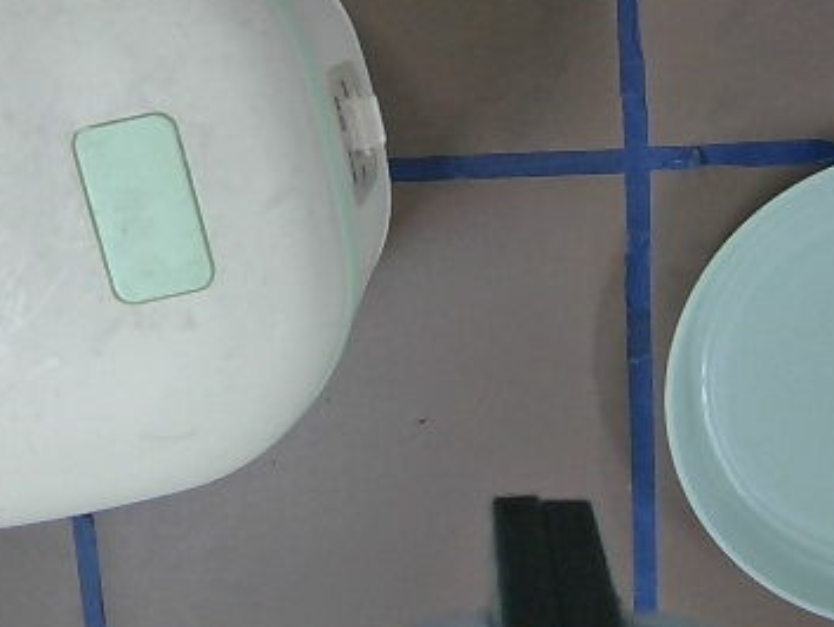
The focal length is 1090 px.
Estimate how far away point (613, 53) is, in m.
0.435
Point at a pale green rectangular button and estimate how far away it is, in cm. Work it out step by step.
Position in the image: (133, 166)
Edges: (121, 121), (167, 296)
Apparent size = √((167 - 121)² + (296 - 121)²) = 181 px
Actual size ≈ 4.4 cm
Depth = focal length × actual size / apparent size = 1090 × 4.4 / 181 = 26.5 cm
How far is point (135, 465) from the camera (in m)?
0.281
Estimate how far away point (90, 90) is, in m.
0.261
